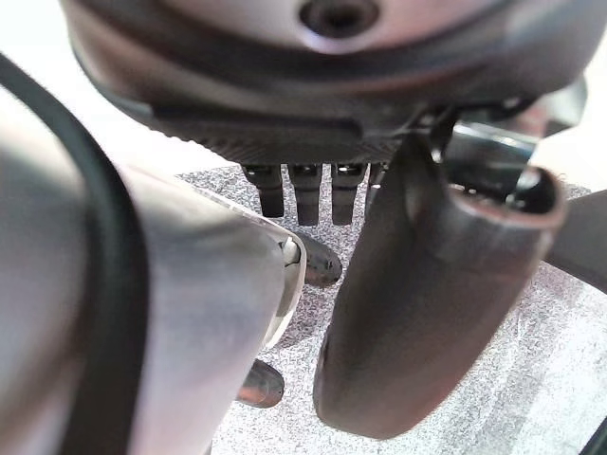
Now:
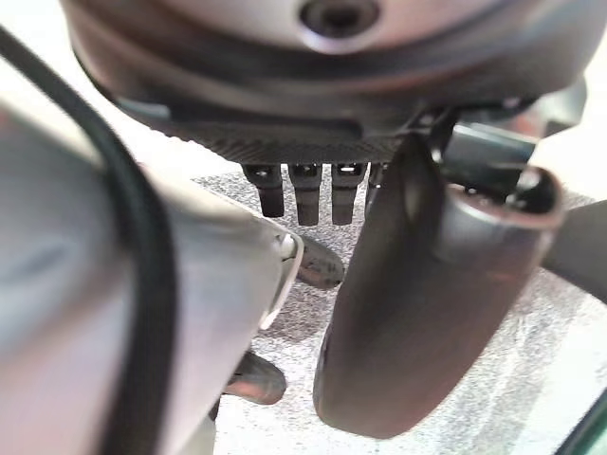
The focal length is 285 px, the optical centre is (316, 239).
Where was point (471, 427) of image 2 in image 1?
[474, 423]
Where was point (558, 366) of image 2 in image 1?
[557, 358]
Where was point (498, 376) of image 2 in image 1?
[499, 370]
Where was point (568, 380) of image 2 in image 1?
[568, 372]
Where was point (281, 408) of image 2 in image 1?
[279, 410]
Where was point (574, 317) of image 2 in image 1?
[572, 308]
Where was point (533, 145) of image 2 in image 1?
on the gripper
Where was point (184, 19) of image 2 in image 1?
on the gripper
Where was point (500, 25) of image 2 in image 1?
on the gripper
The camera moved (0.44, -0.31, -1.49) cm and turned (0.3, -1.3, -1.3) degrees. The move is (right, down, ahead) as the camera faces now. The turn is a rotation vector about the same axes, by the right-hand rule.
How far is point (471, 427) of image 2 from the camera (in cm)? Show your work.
Same point in image 1: (474, 423)
Lens distortion: small
Without the rotation = (474, 423) rotated by (-0.3, 1.3, 1.3) degrees = (479, 431)
Shift in x = 479 - 471 = 8 px, too small to triangulate
Depth by eye ≈ 55.2 cm
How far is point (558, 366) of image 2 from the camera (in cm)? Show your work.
Same point in image 1: (557, 358)
Lens distortion: small
Without the rotation = (557, 358) rotated by (-0.3, 1.3, 1.3) degrees = (566, 368)
Shift in x = 566 - 558 = 8 px, too small to triangulate
Depth by eye ≈ 56.6 cm
